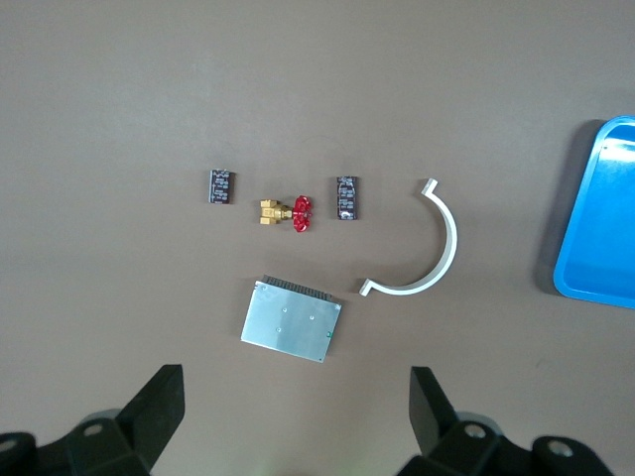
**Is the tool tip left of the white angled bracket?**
Yep.

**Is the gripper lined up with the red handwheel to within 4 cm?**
Nope.

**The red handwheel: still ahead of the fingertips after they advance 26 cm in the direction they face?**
Yep.

